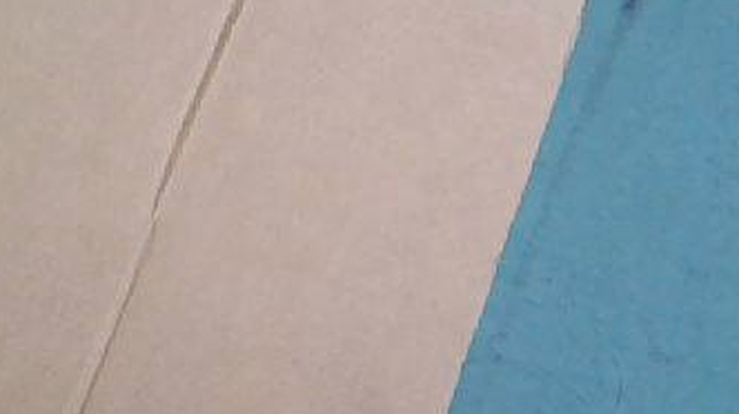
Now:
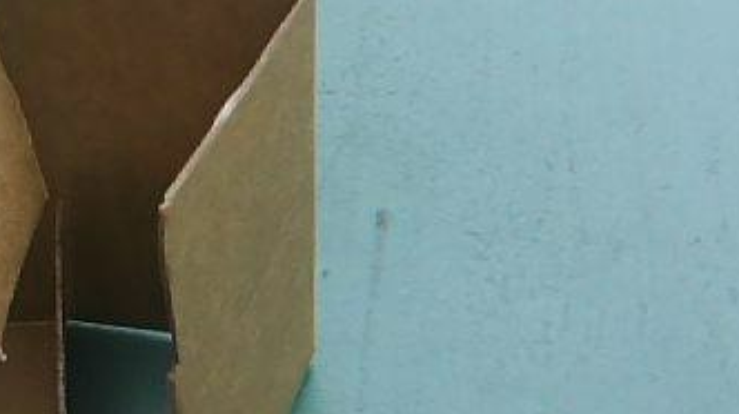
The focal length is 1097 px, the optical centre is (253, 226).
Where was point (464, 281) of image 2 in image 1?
[714, 119]
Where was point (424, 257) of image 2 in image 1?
[672, 70]
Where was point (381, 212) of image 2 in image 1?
out of view
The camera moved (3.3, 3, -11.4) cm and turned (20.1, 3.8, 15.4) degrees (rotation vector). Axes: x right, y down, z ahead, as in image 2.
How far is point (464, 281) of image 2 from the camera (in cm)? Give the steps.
Same point in image 1: (714, 119)
Lens distortion: small
Without the rotation = (714, 119) rotated by (-20.1, -3.8, -15.4) degrees = (642, 394)
Disparity in x = 642 - 464 = 178 px
Pixels from centre = 642 - 253 = 389 px
Depth = (focal length · move right - pixels from centre · move ahead) / disparity = (1097 · 3.3 - 389 · (-11.4)) / 178 = (3620.1 - (-4434.6)) / 178 = 8054.7 / 178 = 45.3 cm
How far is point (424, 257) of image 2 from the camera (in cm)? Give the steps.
Same point in image 1: (672, 70)
Lens distortion: small
Without the rotation = (672, 70) rotated by (-20.1, -3.8, -15.4) degrees = (586, 359)
Disparity in x = 586 - 424 = 162 px
Pixels from centre = 586 - 253 = 333 px
Depth = (focal length · move right - pixels from centre · move ahead) / disparity = (1097 · 3.3 - 333 · (-11.4)) / 162 = (3620.1 - (-3796.2)) / 162 = 7416.3 / 162 = 45.8 cm
